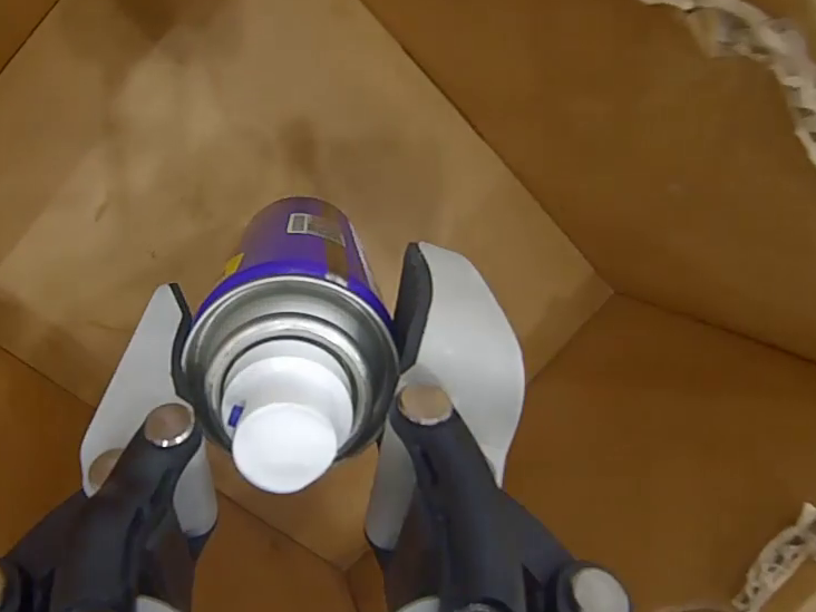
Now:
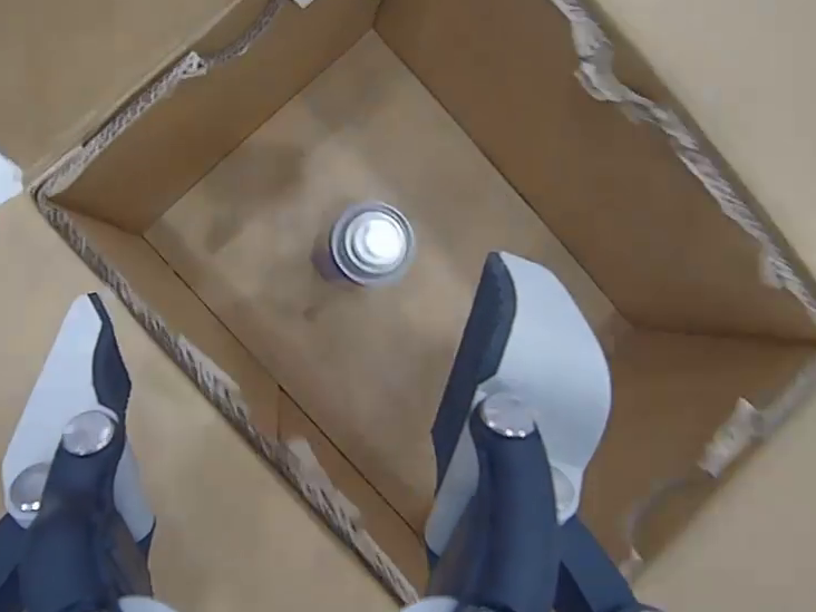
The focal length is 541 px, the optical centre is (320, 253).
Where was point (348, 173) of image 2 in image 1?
[196, 120]
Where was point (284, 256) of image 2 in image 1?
[114, 258]
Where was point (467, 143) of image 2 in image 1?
[385, 45]
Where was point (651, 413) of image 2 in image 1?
[651, 459]
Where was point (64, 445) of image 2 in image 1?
on the gripper
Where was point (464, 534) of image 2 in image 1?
on the gripper
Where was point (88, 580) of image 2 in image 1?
on the gripper
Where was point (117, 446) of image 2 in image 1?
on the gripper
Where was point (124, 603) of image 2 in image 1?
on the gripper
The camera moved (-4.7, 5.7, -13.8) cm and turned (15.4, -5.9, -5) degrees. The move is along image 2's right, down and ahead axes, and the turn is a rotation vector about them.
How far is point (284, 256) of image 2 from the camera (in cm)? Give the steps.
Same point in image 1: (114, 258)
Lens distortion: small
With the camera's turn undone = (114, 258) rotated by (-15.4, 5.9, 5) degrees = (164, 389)
Shift in y = 389 - 256 = 133 px
Pixels from centre = 389 - 253 = 136 px
Depth = (focal length * move down - pixels from centre * move ahead) / shift = (541 * 5.7 - 136 * (-13.8)) / 133 = (3083.7 - (-1876.8)) / 133 = 4960.5 / 133 = 37.3 cm
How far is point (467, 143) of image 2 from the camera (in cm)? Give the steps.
Same point in image 1: (385, 45)
Lens distortion: small
With the camera's turn undone = (385, 45) rotated by (-15.4, 5.9, 5) degrees = (448, 206)
Shift in y = 206 - 143 = 63 px
Pixels from centre = 206 - 253 = -47 px
Depth = (focal length * move down - pixels from centre * move ahead) / shift = (541 * 5.7 - (-47) * (-13.8)) / 63 = (3083.7 - 648.6) / 63 = 2435.1 / 63 = 38.7 cm
